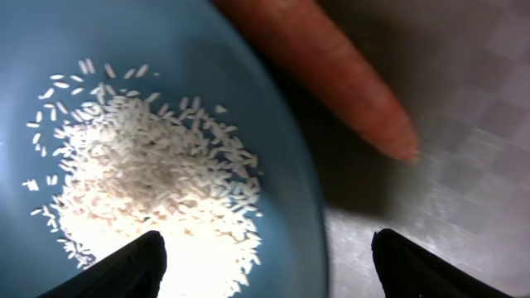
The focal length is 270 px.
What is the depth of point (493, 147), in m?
0.098
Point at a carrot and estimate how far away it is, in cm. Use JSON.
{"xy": [286, 26], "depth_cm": 8.3}
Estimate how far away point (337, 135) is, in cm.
10.9
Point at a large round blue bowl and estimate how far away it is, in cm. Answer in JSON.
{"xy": [171, 34], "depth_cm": 10.8}
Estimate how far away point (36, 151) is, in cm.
14.2
